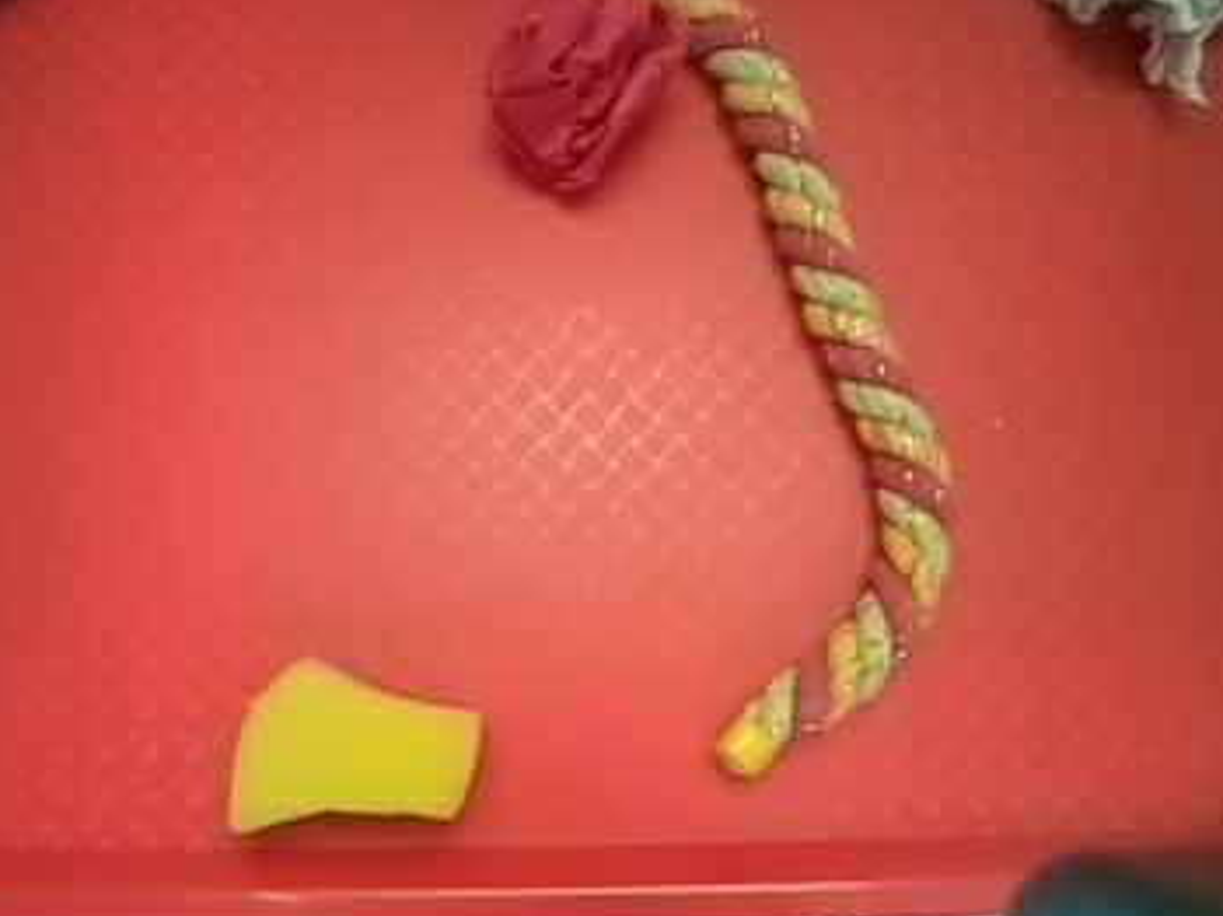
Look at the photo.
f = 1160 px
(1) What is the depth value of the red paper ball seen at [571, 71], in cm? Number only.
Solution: 28.5
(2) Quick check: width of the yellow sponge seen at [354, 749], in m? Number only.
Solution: 0.034
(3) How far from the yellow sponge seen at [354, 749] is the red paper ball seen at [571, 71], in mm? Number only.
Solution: 177
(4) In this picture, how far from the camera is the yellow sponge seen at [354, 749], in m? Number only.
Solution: 0.283
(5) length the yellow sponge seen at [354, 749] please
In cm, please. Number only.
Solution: 6.0
